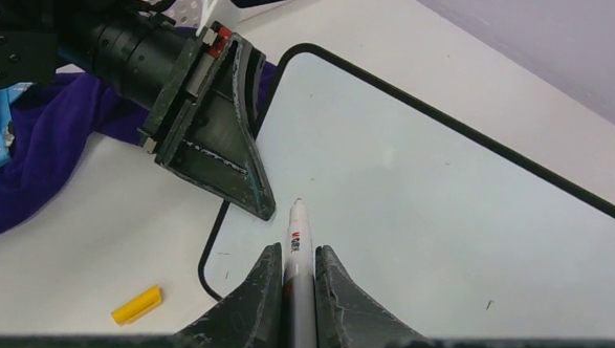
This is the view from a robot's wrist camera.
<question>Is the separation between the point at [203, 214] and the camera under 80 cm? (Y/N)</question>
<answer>Y.</answer>
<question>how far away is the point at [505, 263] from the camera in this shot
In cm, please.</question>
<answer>Approx. 25.4 cm.</answer>
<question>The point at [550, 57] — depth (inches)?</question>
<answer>Approx. 23.7 in.</answer>
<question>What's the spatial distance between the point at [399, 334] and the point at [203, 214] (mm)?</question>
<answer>Approx. 366 mm.</answer>
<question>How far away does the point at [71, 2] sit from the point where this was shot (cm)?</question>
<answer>Approx. 28.5 cm.</answer>
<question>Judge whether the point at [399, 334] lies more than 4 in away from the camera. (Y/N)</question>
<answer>N.</answer>
